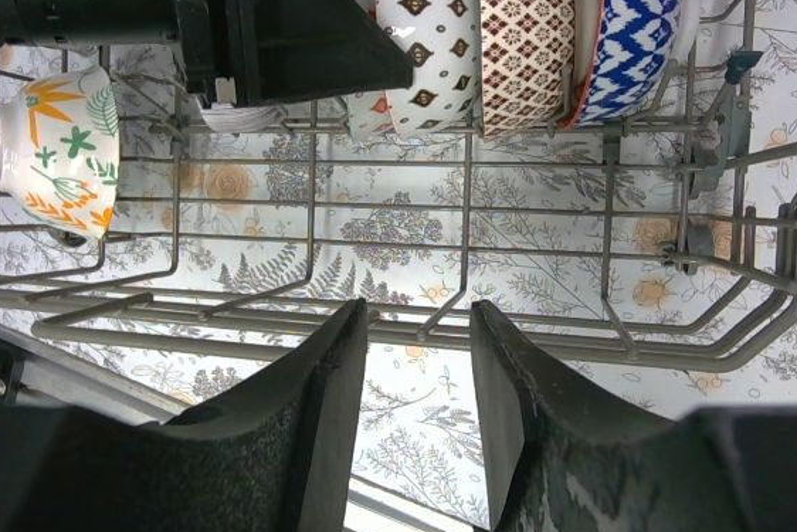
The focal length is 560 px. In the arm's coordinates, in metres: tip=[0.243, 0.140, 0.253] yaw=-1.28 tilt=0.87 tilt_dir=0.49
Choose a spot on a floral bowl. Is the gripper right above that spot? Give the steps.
Floral bowl: at (54, 135)
Where the gripper would land: (504, 245)
Error right in the image ≈ -0.258 m
Error up in the image ≈ 0.070 m
Image right, in the arm's axes = (cos(yaw), sin(yaw)) = (cos(-1.28), sin(-1.28)) = (0.287, -0.958)
Image up, in the arm's axes = (-sin(yaw), cos(yaw)) = (0.958, 0.287)
Move = error right · image right + error up · image up = -0.258 · (0.287, -0.958) + 0.070 · (0.958, 0.287) = (-0.007, 0.267) m
Target = tip + move = (0.243, 0.140) + (-0.007, 0.267) = (0.236, 0.407) m
Distance to move = √((-0.007)² + 0.267²) = 0.267 m
Lined up (within 0.02 m)? 0.267 ≥ 0.02, so no
